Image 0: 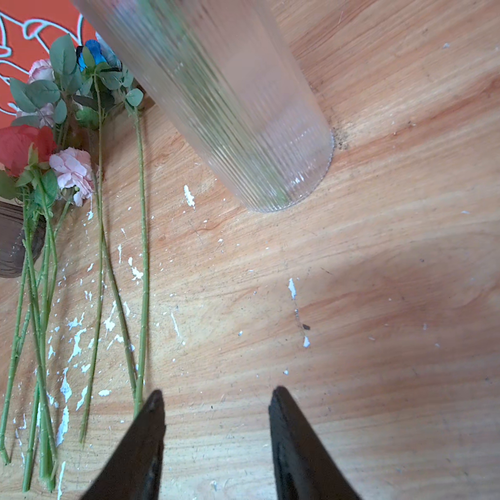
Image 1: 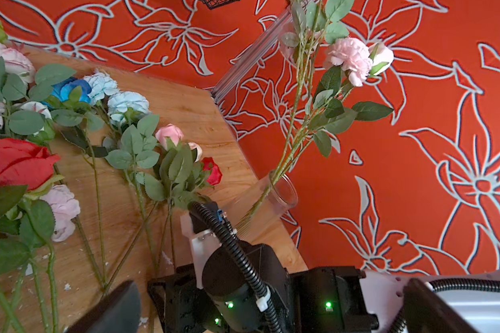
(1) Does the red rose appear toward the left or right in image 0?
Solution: left
